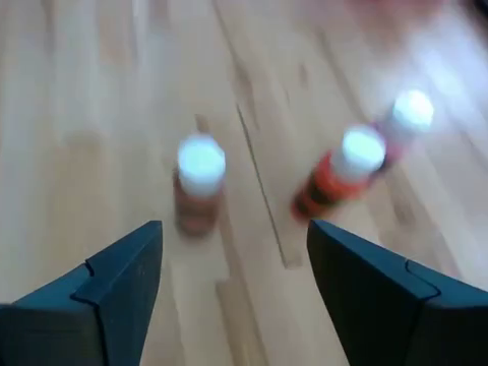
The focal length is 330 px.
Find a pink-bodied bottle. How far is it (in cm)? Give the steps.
Pixel: (404, 123)
Edge pixels: (382, 118), (409, 144)
Span in the image = √((409 − 382)² + (144 − 118)²) = 37 px
Real span ≈ 2.5 cm
Distance = focal length × real span ÷ span in the image = 330 × 2.5 ÷ 37 = 22.3 cm
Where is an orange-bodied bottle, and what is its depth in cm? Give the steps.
Pixel: (339, 179)
Edge pixels: (321, 160), (358, 194)
Span in the image = √((358 − 321)² + (194 − 160)²) = 50 px
Real span ≈ 3.4 cm
Distance = focal length × real span ÷ span in the image = 330 × 3.4 ÷ 50 = 22.4 cm
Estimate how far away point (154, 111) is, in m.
0.32
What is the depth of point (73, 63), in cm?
34.1
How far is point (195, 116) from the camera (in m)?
0.32
